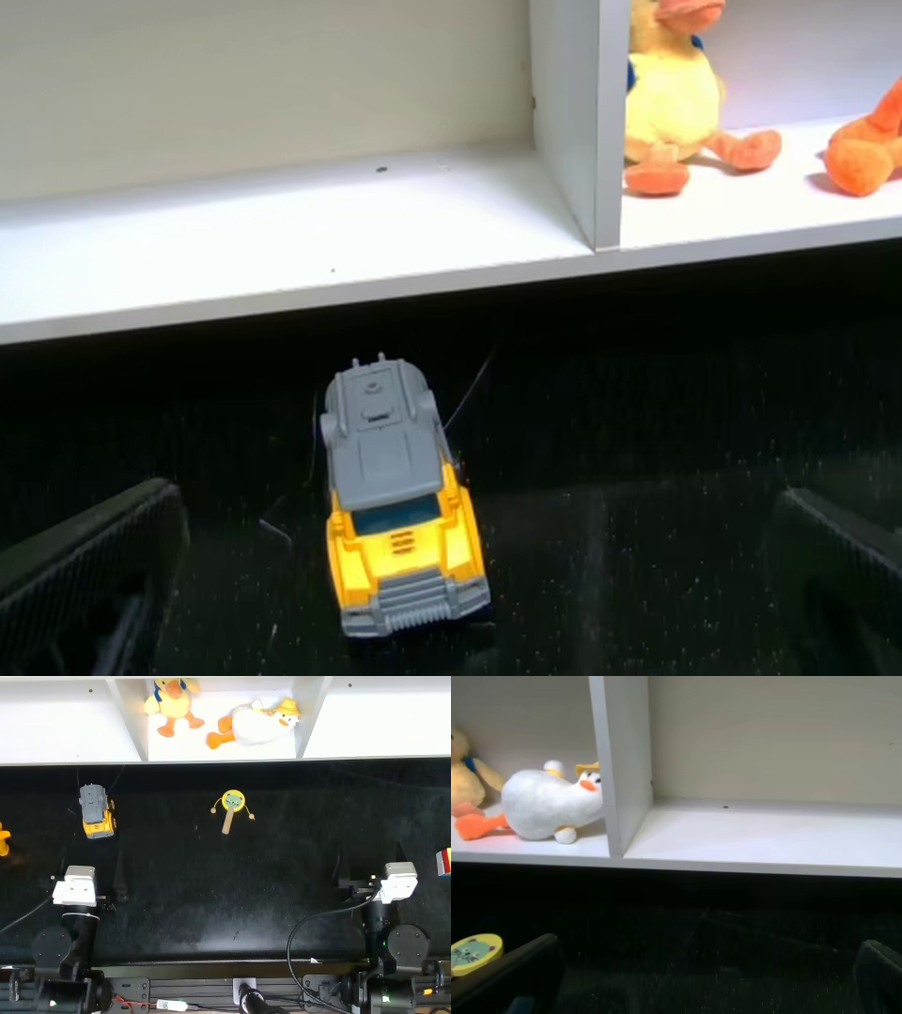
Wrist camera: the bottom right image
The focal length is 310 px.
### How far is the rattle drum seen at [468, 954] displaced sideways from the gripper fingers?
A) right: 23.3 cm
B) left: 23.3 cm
B

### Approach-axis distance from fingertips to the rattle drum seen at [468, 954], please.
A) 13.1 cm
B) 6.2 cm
A

